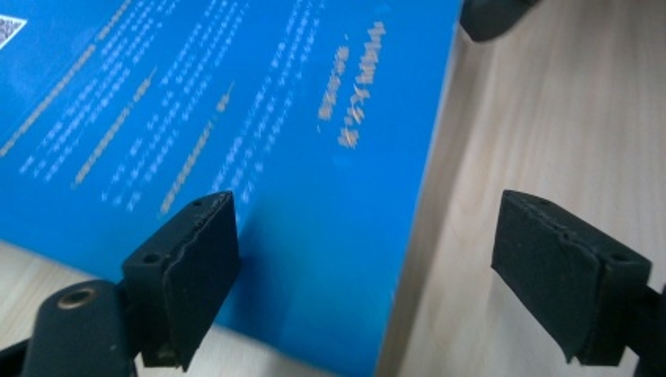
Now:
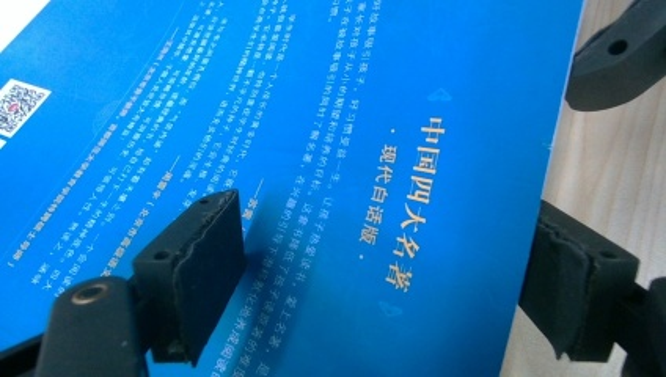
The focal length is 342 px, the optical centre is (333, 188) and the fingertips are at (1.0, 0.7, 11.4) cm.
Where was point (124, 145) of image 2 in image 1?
[104, 60]
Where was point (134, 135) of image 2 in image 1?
[113, 53]
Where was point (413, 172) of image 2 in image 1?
[361, 62]
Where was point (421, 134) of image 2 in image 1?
[367, 35]
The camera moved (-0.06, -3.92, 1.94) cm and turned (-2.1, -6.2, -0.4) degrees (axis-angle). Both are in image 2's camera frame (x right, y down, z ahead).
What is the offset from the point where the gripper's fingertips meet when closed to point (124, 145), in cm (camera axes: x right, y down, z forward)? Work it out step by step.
Same point in image 1: (104, 60)
Lens distortion: small
Corrected for the turn = (104, 60) rotated by (2.1, 6.2, 0.4) degrees = (152, 53)
Disparity in y = 53 - 145 = -92 px
Pixels from centre = 53 - 188 = -135 px
Depth = (focal length · move down - pixels from centre · move ahead) / disparity = (342 · (-3.92) - (-135) · 1.94) / (-92) = (-1340.64 - (-261.9)) / (-92) = -1078.74 / (-92) = 11.7 cm
Right of the camera = (x - centre x) · depth / focal length = (124 - 333) · 11.7 / 342 = -7.1 cm
Down from the camera = (y - centre y) · depth / focal length = (145 - 188) · 11.7 / 342 = -1.5 cm
From the fingertips = (right, down, depth) - fingertips = (-7.1, -1.5, 11.7) - (1.0, 0.7, 11.4) = (-8.1, -2.2, 0.3) cm
If I closed now, would that point be between the fingertips? no
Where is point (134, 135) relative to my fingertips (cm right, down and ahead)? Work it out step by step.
Same point in image 1: (113, 53)
Lens distortion: small
Corrected for the turn = (113, 53) rotated by (2.1, 6.2, 0.4) degrees = (160, 46)
Disparity in y = 46 - 135 = -89 px
Pixels from centre = 46 - 188 = -142 px
Depth = (focal length · move down - pixels from centre · move ahead) / disparity = (342 · (-3.92) - (-142) · 1.94) / (-89) = (-1340.64 - (-275.48)) / (-89) = -1065.16 / (-89) = 12.0 cm
Right of the camera = (x - centre x) · depth / focal length = (134 - 333) · 12.0 / 342 = -7.0 cm
Down from the camera = (y - centre y) · depth / focal length = (135 - 188) · 12.0 / 342 = -1.9 cm
From the fingertips = (right, down, depth) - fingertips = (-7.0, -1.9, 12.0) - (1.0, 0.7, 11.4) = (-8.0, -2.6, 0.6) cm
If I closed now, would that point be between the fingertips? no
